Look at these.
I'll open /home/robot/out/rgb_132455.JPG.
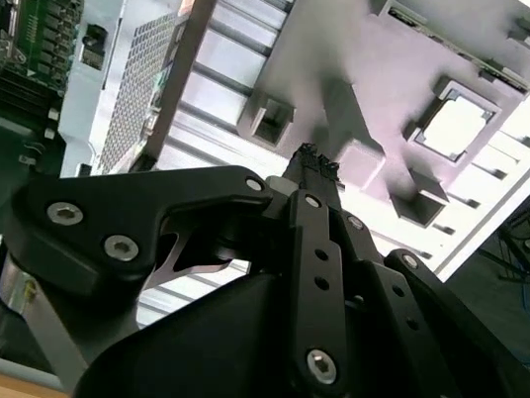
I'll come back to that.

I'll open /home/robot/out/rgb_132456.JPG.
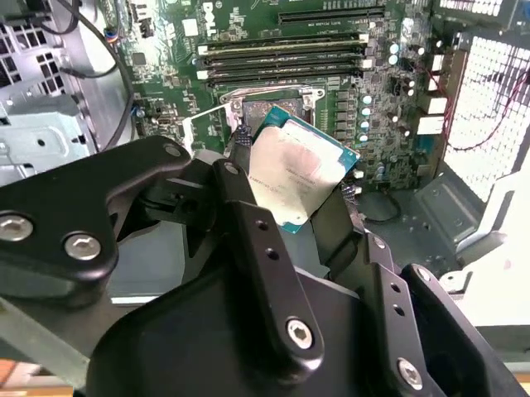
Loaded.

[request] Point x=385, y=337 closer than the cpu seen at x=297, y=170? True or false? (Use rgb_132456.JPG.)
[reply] True.
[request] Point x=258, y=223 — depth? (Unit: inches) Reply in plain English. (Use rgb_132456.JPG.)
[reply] Point x=258, y=223 is at a depth of 3.4 in.
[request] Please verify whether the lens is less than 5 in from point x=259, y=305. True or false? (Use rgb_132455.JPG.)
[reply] True.
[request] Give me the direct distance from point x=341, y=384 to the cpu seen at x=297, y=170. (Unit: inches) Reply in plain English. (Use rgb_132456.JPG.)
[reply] Taking depth into account, point x=341, y=384 and the cpu seen at x=297, y=170 are 3.6 in apart.
